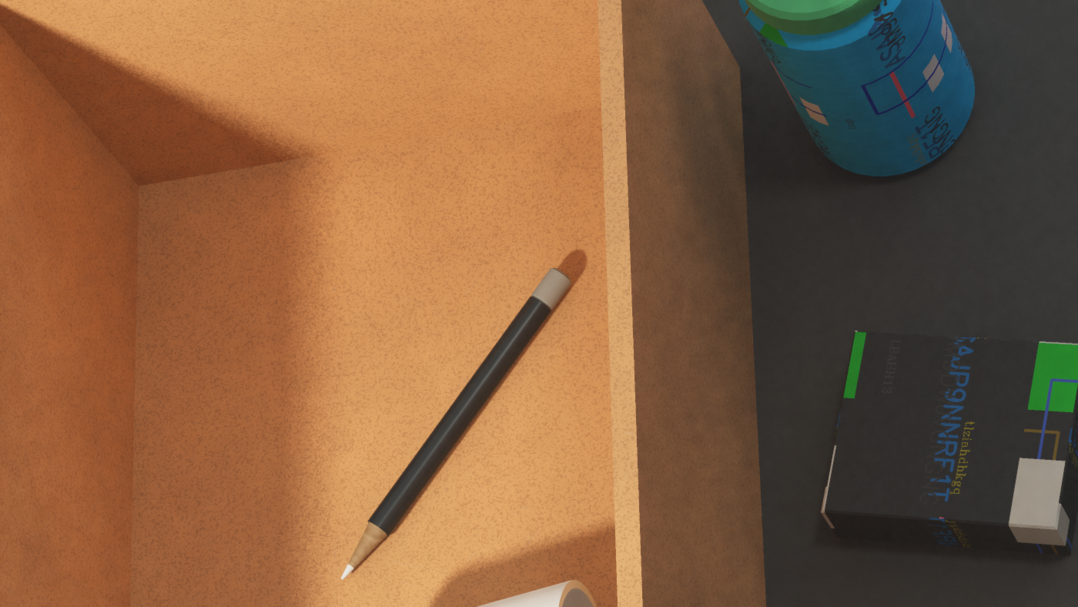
(1) Estimate the camera's range to the pen at (460, 414).
Solution: 6 feet
(2) Estimate the camera's range to point (745, 343).
Solution: 5 feet
(3) Estimate the camera's range to point (272, 170).
Solution: 6 feet
(4) Estimate the camera's range to point (236, 439).
Solution: 6 feet
(5) Estimate the camera's range to point (659, 17).
Solution: 5 feet
(6) Estimate the camera's range to point (726, 147).
Solution: 6 feet
